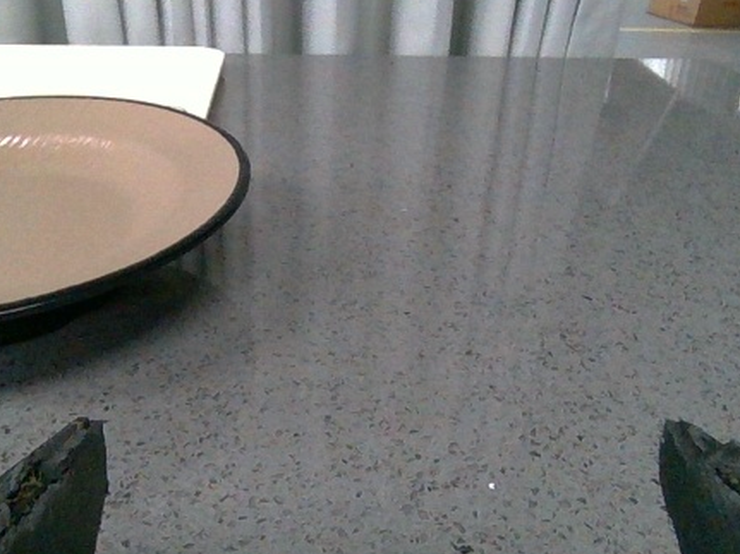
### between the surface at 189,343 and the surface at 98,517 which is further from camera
The surface at 189,343.

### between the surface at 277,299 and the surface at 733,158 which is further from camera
The surface at 733,158.

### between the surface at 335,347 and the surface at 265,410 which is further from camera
The surface at 335,347.

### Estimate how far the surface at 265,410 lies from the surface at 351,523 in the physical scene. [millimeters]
55mm.

